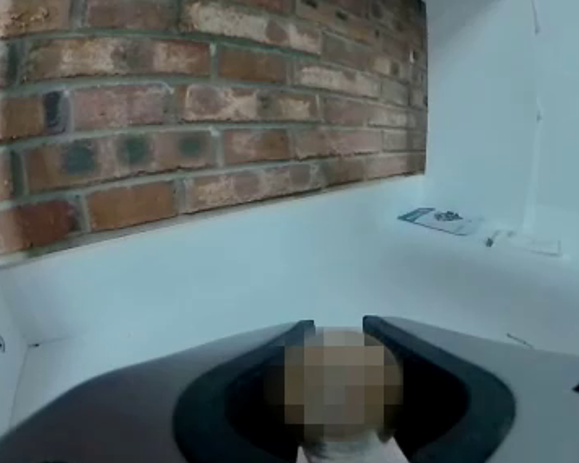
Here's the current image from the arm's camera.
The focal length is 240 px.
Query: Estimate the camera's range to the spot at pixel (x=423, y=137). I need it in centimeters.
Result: 60.5 cm or so.
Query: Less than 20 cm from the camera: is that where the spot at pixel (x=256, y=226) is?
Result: No.
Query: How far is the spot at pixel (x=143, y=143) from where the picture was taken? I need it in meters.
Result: Estimated at 0.268 m.
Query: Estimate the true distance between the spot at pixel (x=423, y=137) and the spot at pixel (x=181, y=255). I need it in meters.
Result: My estimate is 0.672 m.
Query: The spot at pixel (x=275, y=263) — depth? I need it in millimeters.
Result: Somewhere near 335 mm.
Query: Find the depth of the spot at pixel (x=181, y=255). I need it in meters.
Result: That's 0.278 m.
